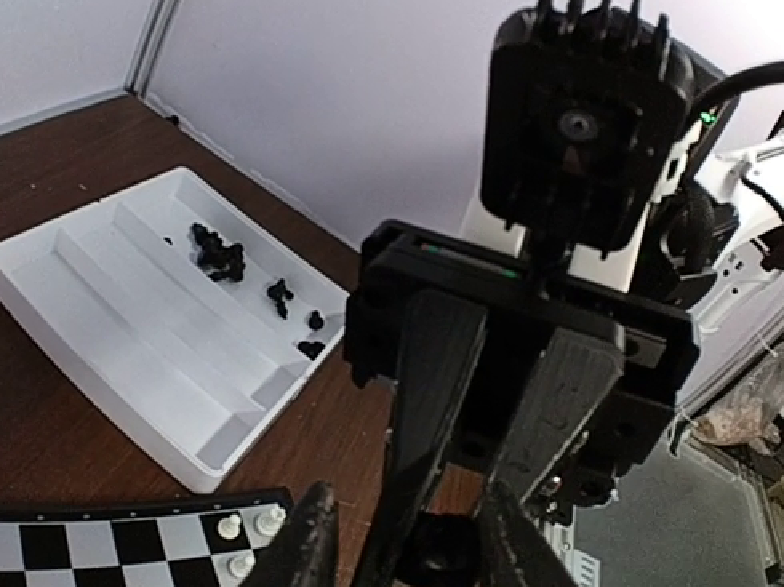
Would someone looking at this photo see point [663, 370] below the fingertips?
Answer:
No
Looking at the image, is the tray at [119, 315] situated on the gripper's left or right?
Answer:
Left
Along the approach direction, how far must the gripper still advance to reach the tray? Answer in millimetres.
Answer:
296 millimetres
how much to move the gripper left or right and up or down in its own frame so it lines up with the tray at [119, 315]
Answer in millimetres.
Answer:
Left: 259 millimetres and down: 164 millimetres
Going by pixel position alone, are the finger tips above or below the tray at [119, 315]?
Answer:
Below
